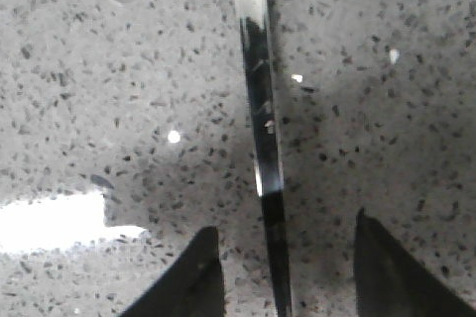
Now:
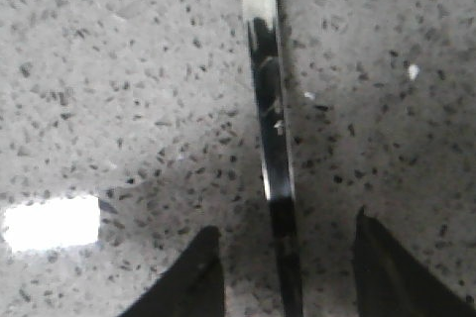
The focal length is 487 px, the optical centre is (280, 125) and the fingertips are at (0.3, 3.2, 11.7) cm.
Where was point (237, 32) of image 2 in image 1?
[228, 17]
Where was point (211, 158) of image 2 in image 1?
[204, 136]
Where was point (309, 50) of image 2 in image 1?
[297, 34]
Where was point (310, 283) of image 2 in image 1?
[296, 255]
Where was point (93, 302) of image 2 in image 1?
[91, 274]
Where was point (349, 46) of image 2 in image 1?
[334, 31]
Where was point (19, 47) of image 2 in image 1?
[20, 29]
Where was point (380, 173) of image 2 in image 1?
[362, 152]
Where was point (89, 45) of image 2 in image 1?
[87, 28]
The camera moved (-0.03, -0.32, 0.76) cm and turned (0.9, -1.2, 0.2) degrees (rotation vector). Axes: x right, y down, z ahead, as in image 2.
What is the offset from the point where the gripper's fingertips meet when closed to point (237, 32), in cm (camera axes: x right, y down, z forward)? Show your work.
Match in image 1: (228, 17)
Lens distortion: small
Without the rotation = (228, 17) rotated by (-0.9, 1.2, -0.2) degrees = (238, 25)
Parallax in y = 25 - 32 = -7 px, too small to triangulate
Estimated depth ≈ 12.3 cm
Right of the camera = (x - centre x) * depth / focal length = (237 - 280) * 12.3 / 487 = -1.1 cm
Down from the camera = (y - centre y) * depth / focal length = (32 - 125) * 12.3 / 487 = -2.3 cm
Offset = (right, down, depth) - fingertips = (-1.1, -2.3, 12.3) - (0.3, 3.2, 11.7) = (-1.4, -5.5, 0.6) cm
Would closing now pinch that exact spot? no
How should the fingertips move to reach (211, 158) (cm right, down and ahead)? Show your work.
Match in image 1: (204, 136)
Lens distortion: small
Without the rotation = (204, 136) rotated by (-0.9, 1.2, -0.2) degrees = (214, 144)
Parallax in y = 144 - 158 = -14 px
Pixels from centre = 144 - 125 = 19 px
Depth = (focal length * move down - pixels from centre * move ahead) / parallax = (487 * (-0.32) - 19 * 0.76) / (-14) = (-155.84 - 14.44) / (-14) = -170.28 / (-14) = 12.2 cm
Right of the camera = (x - centre x) * depth / focal length = (211 - 280) * 12.2 / 487 = -1.7 cm
Down from the camera = (y - centre y) * depth / focal length = (158 - 125) * 12.2 / 487 = 0.8 cm
Offset = (right, down, depth) - fingertips = (-1.7, 0.8, 12.2) - (0.3, 3.2, 11.7) = (-2.0, -2.4, 0.5) cm
Would closing now pinch that exact spot? no
